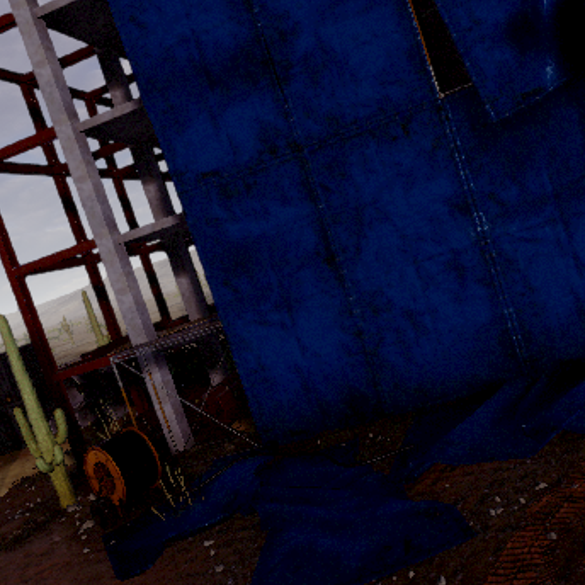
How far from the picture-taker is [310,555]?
10.4 meters

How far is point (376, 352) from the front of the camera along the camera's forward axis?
50.6ft

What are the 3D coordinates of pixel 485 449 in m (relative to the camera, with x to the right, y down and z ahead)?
(4.18, 3.36, 11.45)

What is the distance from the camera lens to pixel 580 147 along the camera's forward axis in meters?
12.8

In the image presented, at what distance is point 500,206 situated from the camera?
1369cm

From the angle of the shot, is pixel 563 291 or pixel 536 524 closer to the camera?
pixel 536 524

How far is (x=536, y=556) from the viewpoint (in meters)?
7.87

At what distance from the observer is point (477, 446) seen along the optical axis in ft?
38.6

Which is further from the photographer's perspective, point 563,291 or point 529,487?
point 563,291

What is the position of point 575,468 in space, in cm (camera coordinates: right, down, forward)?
(521, 322, 956)

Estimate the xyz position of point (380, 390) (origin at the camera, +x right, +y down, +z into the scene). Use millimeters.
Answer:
(2577, 2768, 15596)

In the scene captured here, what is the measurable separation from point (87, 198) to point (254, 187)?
6.84 m

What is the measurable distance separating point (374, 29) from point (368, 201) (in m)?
4.55

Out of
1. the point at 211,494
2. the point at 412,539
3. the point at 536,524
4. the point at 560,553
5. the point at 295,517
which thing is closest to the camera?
the point at 560,553

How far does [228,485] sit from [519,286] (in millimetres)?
9180

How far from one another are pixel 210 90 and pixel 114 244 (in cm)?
669

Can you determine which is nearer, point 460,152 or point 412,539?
point 412,539

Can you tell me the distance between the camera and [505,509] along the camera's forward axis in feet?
30.4

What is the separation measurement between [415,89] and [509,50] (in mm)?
2528

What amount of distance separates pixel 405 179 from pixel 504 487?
26.5 feet

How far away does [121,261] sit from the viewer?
19584 mm

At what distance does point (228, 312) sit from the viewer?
16.6 m

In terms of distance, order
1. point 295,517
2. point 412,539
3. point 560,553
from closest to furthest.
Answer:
point 560,553
point 412,539
point 295,517
